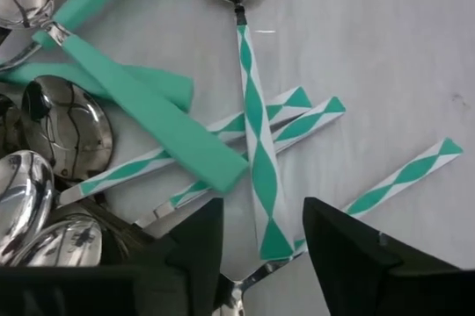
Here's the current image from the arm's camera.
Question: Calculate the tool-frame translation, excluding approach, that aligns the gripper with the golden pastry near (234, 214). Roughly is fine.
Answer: Can't see any golden pastry

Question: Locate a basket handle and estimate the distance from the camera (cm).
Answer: Not in this picture

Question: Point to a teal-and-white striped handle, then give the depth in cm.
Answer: (254, 132), 13 cm

